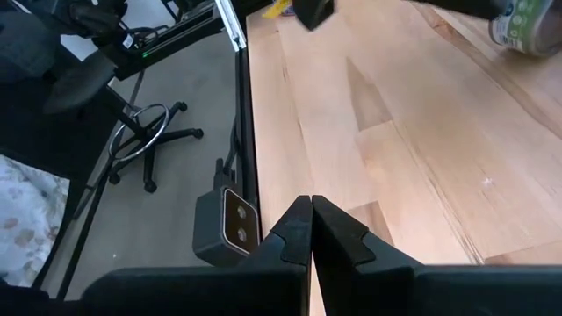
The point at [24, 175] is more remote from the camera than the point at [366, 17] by 3.9 feet.
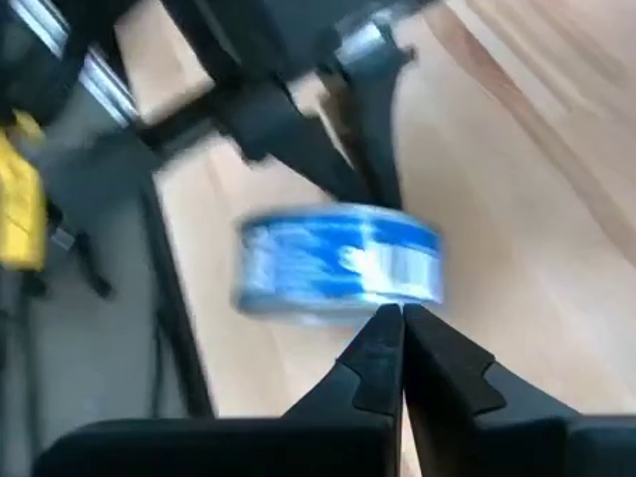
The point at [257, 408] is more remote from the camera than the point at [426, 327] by 0.5 feet.
